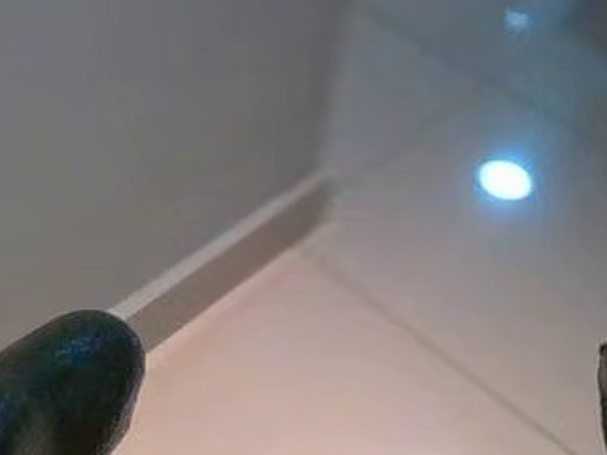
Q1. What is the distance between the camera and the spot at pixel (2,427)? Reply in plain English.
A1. The range from the camera to the spot at pixel (2,427) is 7 centimetres.

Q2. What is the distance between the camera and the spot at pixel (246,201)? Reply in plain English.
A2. The range from the camera to the spot at pixel (246,201) is 93 centimetres.

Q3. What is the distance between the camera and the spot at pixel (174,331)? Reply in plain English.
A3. The range from the camera to the spot at pixel (174,331) is 92 centimetres.

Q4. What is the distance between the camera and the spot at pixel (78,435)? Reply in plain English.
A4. The range from the camera to the spot at pixel (78,435) is 8 centimetres.

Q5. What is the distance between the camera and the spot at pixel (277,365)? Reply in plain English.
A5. The range from the camera to the spot at pixel (277,365) is 91 centimetres.

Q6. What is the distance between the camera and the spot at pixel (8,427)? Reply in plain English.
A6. The range from the camera to the spot at pixel (8,427) is 7 centimetres.

